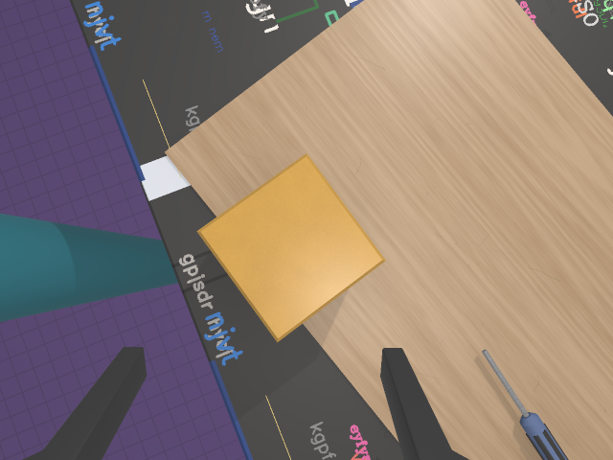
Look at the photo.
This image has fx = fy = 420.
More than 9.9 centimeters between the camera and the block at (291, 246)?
yes

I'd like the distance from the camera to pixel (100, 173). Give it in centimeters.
118.7 centimeters

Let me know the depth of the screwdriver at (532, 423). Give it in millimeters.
252 millimeters

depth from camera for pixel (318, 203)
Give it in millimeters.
201 millimeters

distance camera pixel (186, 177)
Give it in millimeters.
262 millimeters

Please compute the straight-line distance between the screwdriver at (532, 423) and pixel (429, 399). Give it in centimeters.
6.0 centimeters

